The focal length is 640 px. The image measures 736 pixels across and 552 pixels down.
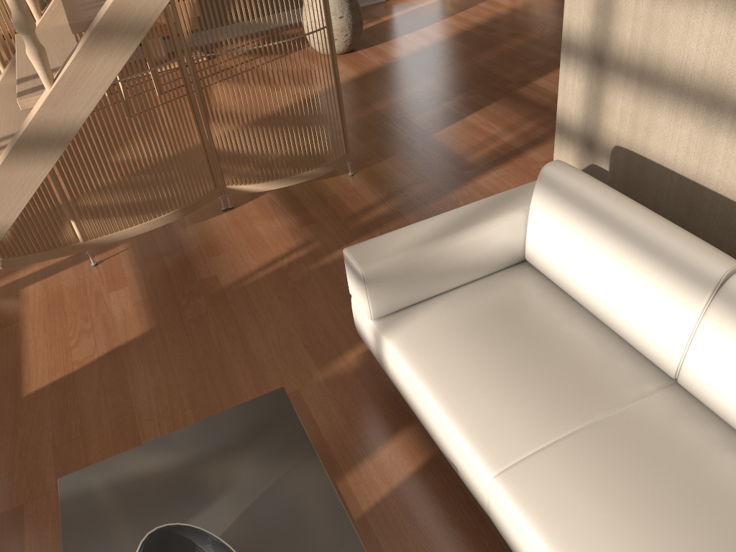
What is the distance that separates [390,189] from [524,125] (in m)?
1.08

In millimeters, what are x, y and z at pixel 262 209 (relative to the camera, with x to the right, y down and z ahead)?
(-587, -371, 3556)

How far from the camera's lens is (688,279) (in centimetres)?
166

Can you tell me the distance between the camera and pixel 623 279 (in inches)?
72.5

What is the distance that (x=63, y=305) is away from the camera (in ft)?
9.99

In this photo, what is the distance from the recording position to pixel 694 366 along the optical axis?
1672mm

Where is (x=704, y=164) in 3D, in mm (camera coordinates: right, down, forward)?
(1078, -358, 2041)

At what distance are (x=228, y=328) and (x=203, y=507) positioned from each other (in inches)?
44.8

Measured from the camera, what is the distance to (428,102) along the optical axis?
449 centimetres

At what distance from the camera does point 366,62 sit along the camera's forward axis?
5311 mm

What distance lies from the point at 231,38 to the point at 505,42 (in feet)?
8.90

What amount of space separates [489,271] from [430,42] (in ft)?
12.7

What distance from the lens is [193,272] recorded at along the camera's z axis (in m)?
3.14

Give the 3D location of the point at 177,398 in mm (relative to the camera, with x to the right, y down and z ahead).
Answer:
(-736, 475, 2468)

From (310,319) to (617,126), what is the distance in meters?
1.44

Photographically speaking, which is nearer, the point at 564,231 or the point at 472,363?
the point at 472,363

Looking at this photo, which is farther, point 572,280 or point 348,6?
point 348,6

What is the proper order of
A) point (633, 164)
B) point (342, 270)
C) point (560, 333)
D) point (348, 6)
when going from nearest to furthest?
point (560, 333) → point (633, 164) → point (342, 270) → point (348, 6)

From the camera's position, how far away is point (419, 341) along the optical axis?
2.01m

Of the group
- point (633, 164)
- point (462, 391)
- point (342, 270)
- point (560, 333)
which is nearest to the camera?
point (462, 391)

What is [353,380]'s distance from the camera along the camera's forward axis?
2.44m

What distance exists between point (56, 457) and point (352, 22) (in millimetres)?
4198

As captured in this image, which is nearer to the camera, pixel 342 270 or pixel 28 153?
pixel 28 153
